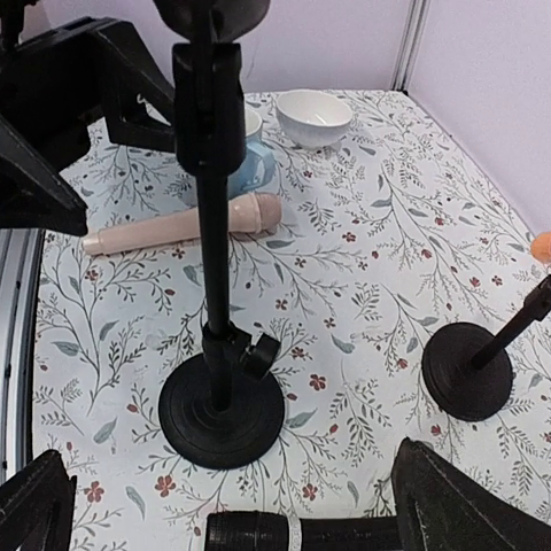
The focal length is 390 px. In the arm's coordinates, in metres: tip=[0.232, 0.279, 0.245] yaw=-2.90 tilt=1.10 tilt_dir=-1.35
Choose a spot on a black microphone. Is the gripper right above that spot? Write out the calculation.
Black microphone: at (245, 530)
Spot straight below the gripper: (225, 513)
Gap right in the picture ≈ 0.014 m
Gap up in the picture ≈ -0.015 m
Picture right, in the arm's axes = (cos(yaw), sin(yaw)) = (cos(-2.90), sin(-2.90)) = (-0.971, -0.239)
Picture up, in the arm's axes = (-sin(yaw), cos(yaw)) = (0.239, -0.971)
Move = gap right * picture right + gap up * picture up = 0.014 * (-0.971, -0.239) + (-0.015) * (0.239, -0.971) = (-0.017, 0.011) m
Target = tip + move = (0.232, 0.279) + (-0.017, 0.011) = (0.215, 0.290) m
Distance to move = sqrt((-0.017)^2 + 0.011^2) = 0.02025 m
Lined up (within 0.02 m)? 0.02025 >= 0.02, so no
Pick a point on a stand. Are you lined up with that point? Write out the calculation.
Stand: at (467, 366)
Spot straight below the gripper: (225, 513)
Gap right in the picture ≈ 0.247 m
Gap up in the picture ≈ 0.114 m
Picture right, in the arm's axes = (cos(yaw), sin(yaw)) = (cos(-2.90), sin(-2.90)) = (-0.971, -0.239)
Picture up, in the arm's axes = (-sin(yaw), cos(yaw)) = (0.239, -0.971)
Move = gap right * picture right + gap up * picture up = 0.247 * (-0.971, -0.239) + 0.114 * (0.239, -0.971) = (-0.213, -0.170) m
Target = tip + move = (0.232, 0.279) + (-0.213, -0.170) = (0.019, 0.109) m
Distance to move = sqrt((-0.213)^2 + (-0.170)^2) = 0.273 m
Lined up (within 0.02 m)? 0.273 >= 0.02, so no
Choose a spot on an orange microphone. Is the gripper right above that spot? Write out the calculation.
Orange microphone: at (543, 243)
Spot straight below the gripper: (225, 513)
Gap right in the picture ≈ 0.288 m
Gap up in the picture ≈ 0.169 m
Picture right, in the arm's axes = (cos(yaw), sin(yaw)) = (cos(-2.90), sin(-2.90)) = (-0.971, -0.239)
Picture up, in the arm's axes = (-sin(yaw), cos(yaw)) = (0.239, -0.971)
Move = gap right * picture right + gap up * picture up = 0.288 * (-0.971, -0.239) + 0.169 * (0.239, -0.971) = (-0.239, -0.233) m
Target = tip + move = (0.232, 0.279) + (-0.239, -0.233) = (-0.007, 0.046) m
Distance to move = sqrt((-0.239)^2 + (-0.233)^2) = 0.334 m
Lined up (within 0.02 m)? 0.334 >= 0.02, so no
